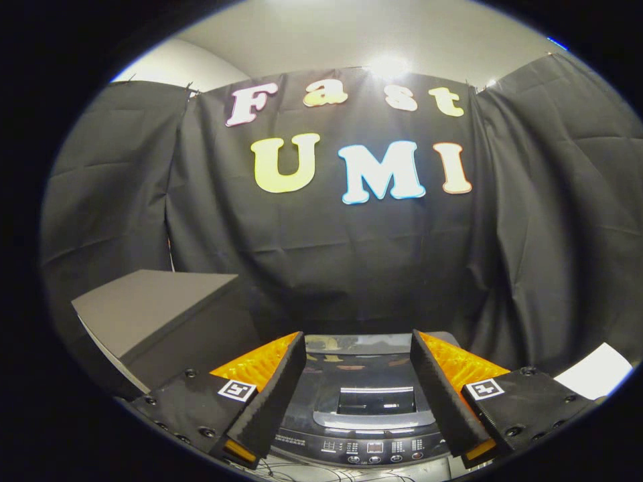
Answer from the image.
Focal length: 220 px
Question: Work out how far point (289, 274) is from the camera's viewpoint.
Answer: 965 millimeters.

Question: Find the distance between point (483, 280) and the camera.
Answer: 849 millimeters.

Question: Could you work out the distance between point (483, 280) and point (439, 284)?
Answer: 248 millimeters.

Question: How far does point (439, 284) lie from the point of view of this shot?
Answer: 902 millimeters.

